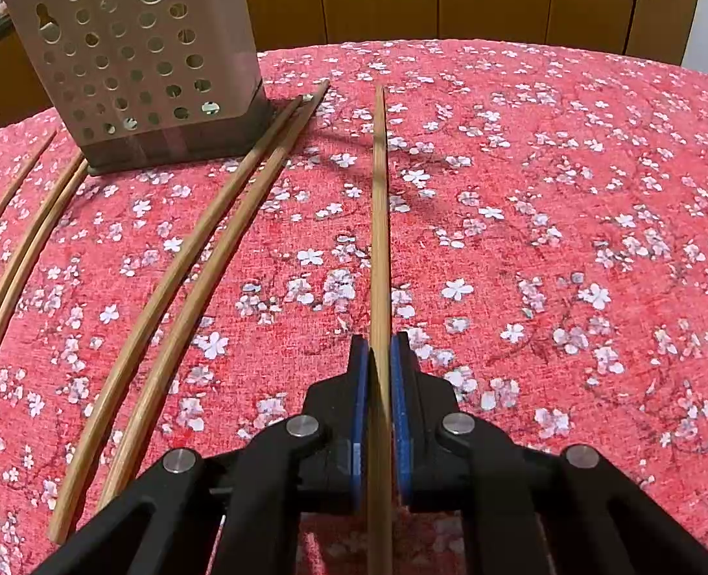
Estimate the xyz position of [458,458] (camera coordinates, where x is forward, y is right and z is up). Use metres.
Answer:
(0.071, 0.019, -0.033)

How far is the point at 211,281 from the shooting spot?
15.6cm

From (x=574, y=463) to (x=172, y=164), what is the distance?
237 millimetres

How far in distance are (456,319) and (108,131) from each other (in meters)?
0.219

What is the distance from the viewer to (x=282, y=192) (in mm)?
186

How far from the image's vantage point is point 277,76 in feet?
0.860

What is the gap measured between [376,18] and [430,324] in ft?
4.273

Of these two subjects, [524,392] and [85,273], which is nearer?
[524,392]

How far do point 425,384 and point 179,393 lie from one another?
90mm

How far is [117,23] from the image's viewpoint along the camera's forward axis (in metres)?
0.137

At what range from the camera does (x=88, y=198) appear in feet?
0.680

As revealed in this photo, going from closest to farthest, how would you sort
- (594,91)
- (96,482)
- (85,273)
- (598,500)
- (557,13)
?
1. (598,500)
2. (96,482)
3. (85,273)
4. (594,91)
5. (557,13)

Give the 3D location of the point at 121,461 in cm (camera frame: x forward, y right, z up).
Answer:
(11.5, -8.3, -6.3)

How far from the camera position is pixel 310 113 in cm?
22.3

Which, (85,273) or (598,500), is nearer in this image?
(598,500)

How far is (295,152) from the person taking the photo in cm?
20.5

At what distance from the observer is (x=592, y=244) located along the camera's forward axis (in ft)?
0.489
